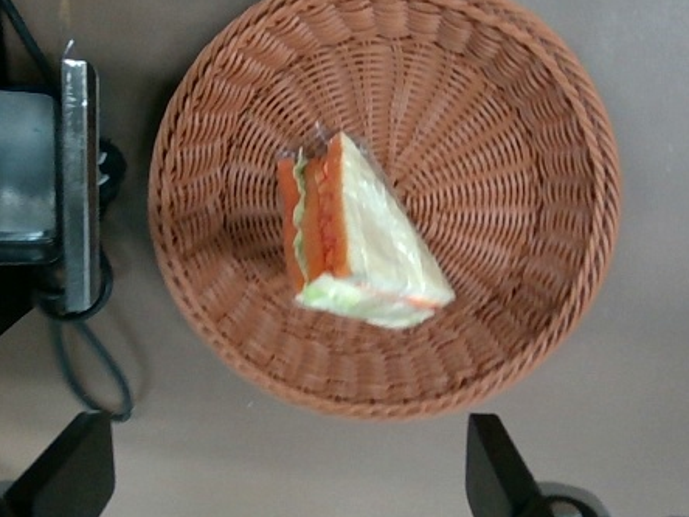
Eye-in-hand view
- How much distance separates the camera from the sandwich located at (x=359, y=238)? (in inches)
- 12.5 in.
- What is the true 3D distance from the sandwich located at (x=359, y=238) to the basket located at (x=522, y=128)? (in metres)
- 0.151 m.
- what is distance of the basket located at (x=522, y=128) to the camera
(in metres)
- 0.391 m.
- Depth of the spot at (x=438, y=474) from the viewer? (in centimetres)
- 51.1 cm.
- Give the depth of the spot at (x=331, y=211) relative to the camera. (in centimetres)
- 33.3 cm.
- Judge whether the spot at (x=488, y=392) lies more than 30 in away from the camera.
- No.
